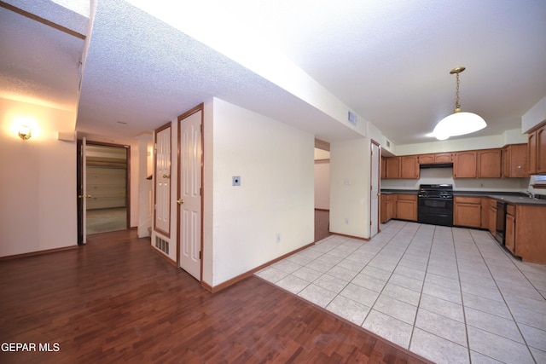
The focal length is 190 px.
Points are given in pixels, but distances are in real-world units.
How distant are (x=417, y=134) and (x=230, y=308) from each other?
5.83 metres

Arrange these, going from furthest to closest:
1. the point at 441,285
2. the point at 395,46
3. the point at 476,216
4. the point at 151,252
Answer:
the point at 476,216
the point at 151,252
the point at 441,285
the point at 395,46

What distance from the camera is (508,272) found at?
2.65 m

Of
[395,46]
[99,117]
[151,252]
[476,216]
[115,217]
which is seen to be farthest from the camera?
[115,217]

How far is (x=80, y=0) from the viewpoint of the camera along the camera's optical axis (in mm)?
1204

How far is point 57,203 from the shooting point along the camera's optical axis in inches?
136

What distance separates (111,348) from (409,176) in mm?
7590

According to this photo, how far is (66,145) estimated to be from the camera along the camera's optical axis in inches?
140

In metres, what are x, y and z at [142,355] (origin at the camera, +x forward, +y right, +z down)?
(1.38, -0.95, 1.26)

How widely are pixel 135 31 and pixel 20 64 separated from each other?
211 cm

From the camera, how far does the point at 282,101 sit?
7.16ft

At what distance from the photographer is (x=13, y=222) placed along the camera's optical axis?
3045 millimetres

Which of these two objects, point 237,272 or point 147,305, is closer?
point 147,305

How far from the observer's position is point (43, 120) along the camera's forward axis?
3309 mm

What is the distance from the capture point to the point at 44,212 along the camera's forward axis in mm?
3326

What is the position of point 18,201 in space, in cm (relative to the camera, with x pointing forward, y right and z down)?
(309, -416, 32)

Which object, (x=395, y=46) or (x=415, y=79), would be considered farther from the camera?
(x=415, y=79)

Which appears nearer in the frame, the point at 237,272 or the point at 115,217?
the point at 237,272

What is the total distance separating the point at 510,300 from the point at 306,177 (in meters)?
2.81

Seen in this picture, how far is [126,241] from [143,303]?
2651 millimetres

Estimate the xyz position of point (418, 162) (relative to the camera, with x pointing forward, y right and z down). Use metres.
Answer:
(6.07, 4.67, -0.63)

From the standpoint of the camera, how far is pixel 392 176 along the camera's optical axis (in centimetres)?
655

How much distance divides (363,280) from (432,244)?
98.4 inches
